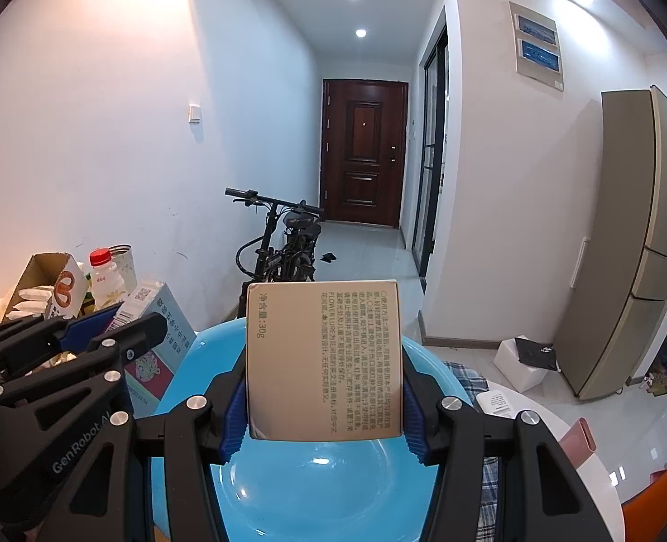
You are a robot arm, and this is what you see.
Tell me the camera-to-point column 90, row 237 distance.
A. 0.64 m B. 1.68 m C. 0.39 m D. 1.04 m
A

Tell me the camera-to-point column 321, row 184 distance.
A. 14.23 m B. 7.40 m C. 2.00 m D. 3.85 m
D

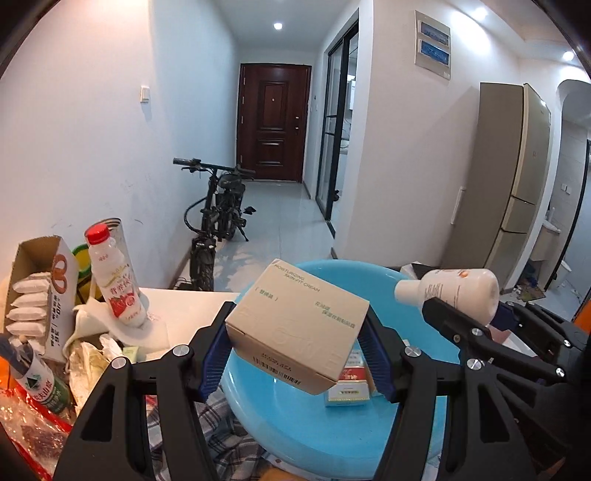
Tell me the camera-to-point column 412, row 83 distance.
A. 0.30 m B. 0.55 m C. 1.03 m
C

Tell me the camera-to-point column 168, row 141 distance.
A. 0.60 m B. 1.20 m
B

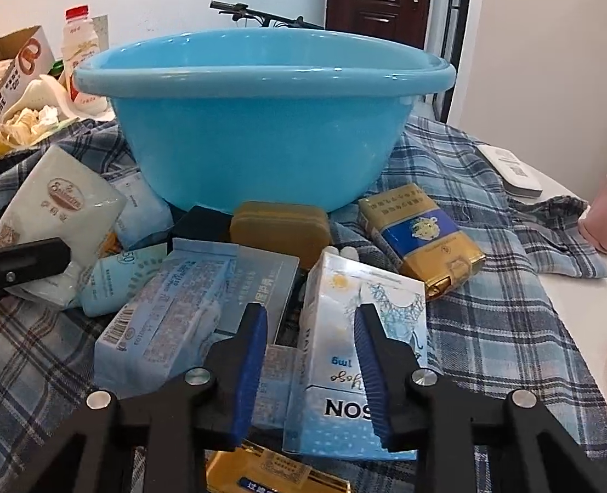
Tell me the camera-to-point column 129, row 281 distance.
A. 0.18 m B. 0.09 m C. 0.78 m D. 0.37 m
A

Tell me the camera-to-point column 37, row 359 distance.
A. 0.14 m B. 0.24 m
A

